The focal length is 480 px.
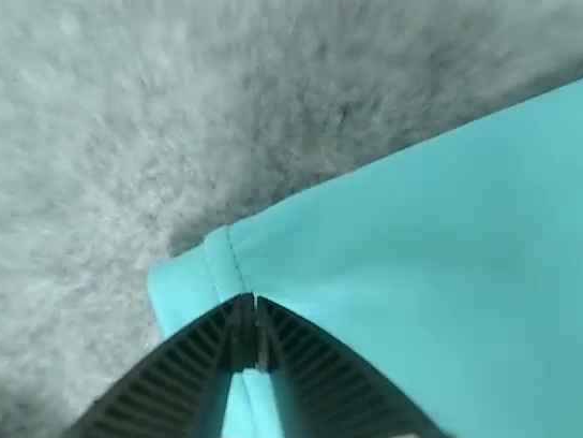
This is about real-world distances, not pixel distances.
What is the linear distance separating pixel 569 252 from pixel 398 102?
6.4cm

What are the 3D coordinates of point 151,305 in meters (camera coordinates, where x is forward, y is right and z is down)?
(0.162, -0.047, 0.029)

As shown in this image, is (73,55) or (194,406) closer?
(194,406)

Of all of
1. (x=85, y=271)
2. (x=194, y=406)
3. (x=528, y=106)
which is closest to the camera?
(x=194, y=406)

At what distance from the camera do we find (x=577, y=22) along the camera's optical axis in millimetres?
138

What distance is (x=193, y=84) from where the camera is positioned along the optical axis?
148 millimetres

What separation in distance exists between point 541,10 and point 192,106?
104 millimetres

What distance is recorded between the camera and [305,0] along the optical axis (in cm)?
14.2

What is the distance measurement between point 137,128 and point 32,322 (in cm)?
7.7

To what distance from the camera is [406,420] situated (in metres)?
0.084

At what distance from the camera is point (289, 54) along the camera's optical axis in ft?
0.475

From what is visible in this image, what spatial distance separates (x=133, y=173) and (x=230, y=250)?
4.2cm

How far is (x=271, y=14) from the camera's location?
0.470ft

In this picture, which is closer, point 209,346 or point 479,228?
point 209,346

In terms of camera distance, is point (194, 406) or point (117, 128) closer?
point (194, 406)

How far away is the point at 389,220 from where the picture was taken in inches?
5.51

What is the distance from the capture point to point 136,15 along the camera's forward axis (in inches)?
5.74

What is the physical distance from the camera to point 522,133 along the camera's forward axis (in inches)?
5.29

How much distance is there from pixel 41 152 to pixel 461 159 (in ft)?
0.425

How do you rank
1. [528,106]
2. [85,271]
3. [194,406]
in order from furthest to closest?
1. [85,271]
2. [528,106]
3. [194,406]

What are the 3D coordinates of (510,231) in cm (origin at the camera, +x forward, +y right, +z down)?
(13.8, 6.2, 0.3)

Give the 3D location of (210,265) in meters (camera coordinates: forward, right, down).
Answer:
(0.143, -0.024, 0.014)

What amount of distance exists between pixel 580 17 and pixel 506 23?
0.066ft
